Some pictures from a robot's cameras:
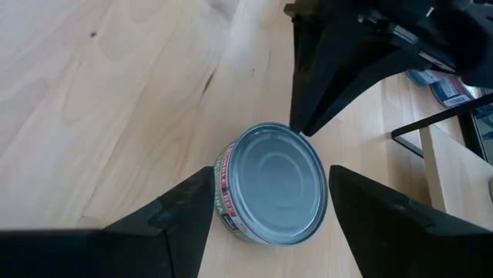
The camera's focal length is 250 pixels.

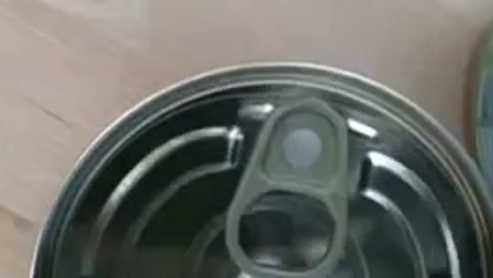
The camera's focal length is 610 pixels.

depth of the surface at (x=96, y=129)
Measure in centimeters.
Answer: 16
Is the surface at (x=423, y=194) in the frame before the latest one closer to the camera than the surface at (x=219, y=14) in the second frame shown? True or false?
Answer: false
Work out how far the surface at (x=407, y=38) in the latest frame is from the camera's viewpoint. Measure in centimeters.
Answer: 16
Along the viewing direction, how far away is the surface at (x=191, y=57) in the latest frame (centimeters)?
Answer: 16
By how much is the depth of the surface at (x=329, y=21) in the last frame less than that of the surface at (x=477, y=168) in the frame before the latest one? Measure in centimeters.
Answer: 17
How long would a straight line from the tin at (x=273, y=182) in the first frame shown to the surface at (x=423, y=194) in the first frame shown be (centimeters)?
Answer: 27
